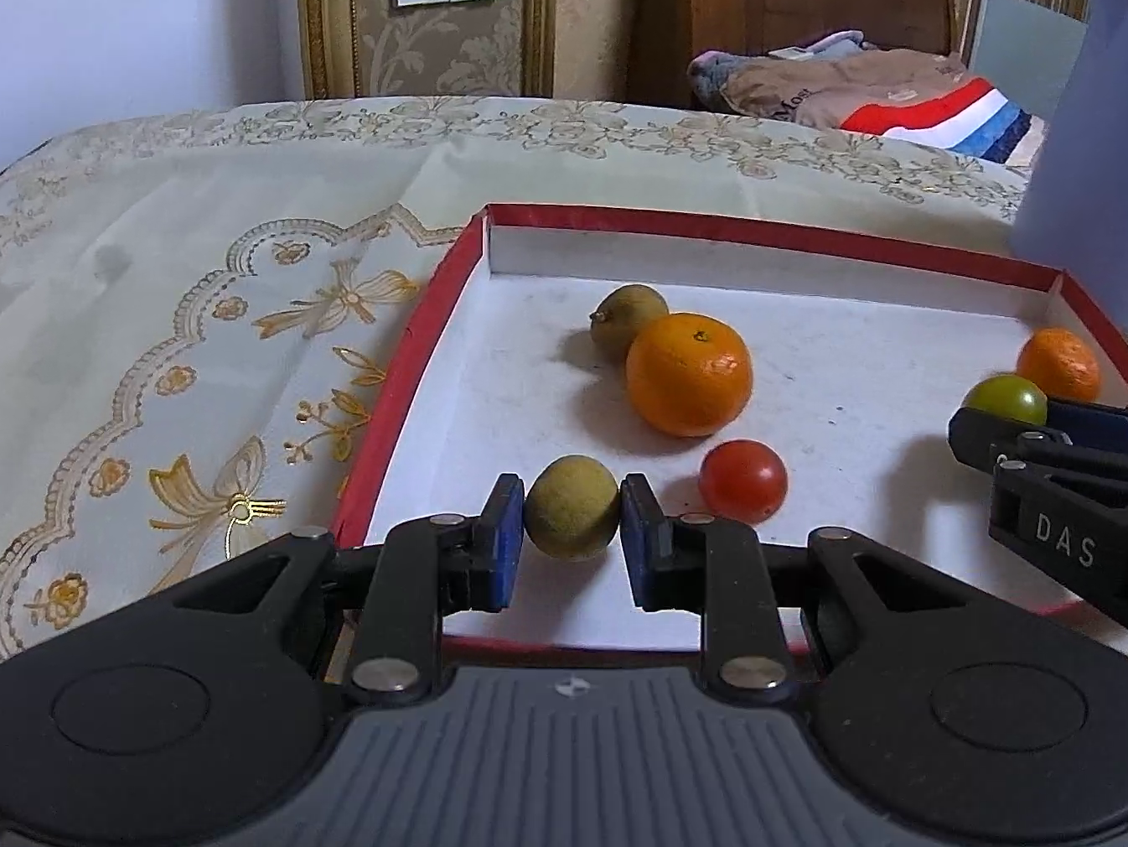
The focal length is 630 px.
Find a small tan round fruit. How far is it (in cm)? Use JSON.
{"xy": [571, 509], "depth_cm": 13.8}
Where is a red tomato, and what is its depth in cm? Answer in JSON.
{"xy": [744, 479], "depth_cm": 17.7}
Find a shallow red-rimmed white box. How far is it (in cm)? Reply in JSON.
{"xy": [442, 293], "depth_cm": 23.2}
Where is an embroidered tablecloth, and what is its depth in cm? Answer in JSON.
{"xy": [157, 283], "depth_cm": 27.9}
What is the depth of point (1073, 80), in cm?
29.6
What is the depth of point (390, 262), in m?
0.292
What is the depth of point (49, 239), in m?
0.316
